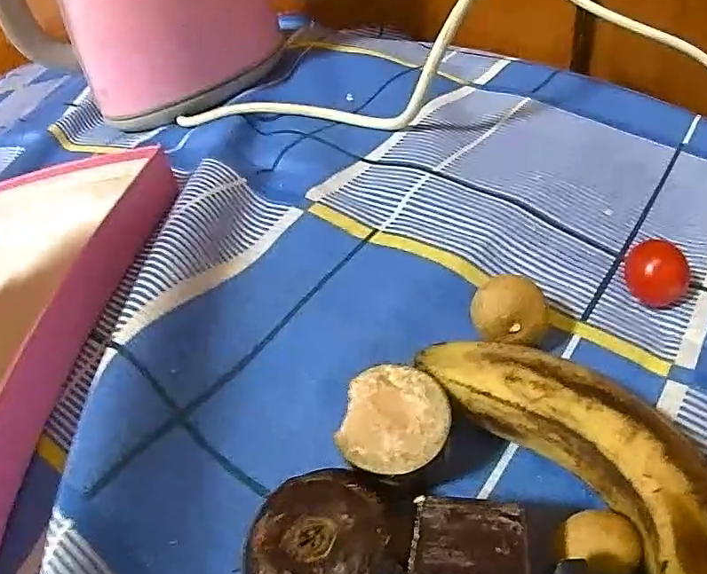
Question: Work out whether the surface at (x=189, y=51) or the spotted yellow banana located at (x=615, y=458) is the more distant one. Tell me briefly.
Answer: Farther: the surface at (x=189, y=51)

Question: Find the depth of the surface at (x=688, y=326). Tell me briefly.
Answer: Around 0.177m.

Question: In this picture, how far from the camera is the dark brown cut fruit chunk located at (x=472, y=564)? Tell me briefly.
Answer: Its depth is about 0.106m.

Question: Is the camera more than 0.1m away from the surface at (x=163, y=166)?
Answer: Yes

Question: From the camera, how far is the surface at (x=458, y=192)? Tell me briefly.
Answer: Close to 0.243m.

